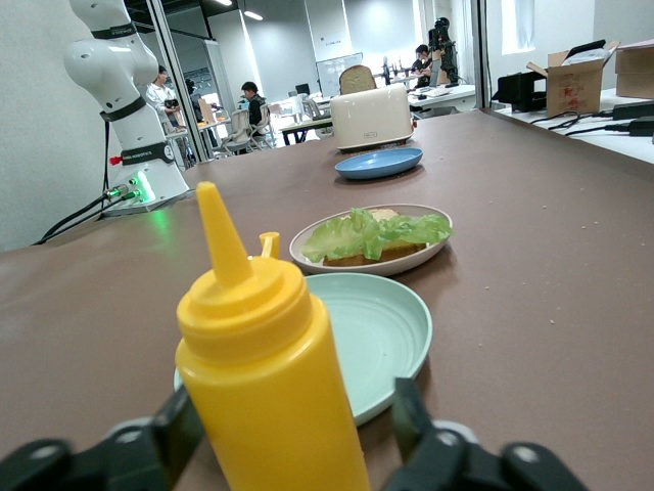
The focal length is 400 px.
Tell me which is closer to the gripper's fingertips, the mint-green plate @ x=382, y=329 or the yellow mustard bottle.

The yellow mustard bottle

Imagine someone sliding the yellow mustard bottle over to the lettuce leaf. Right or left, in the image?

Right

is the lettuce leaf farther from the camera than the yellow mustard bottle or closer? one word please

Farther

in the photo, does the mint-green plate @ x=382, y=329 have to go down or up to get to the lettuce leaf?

Up

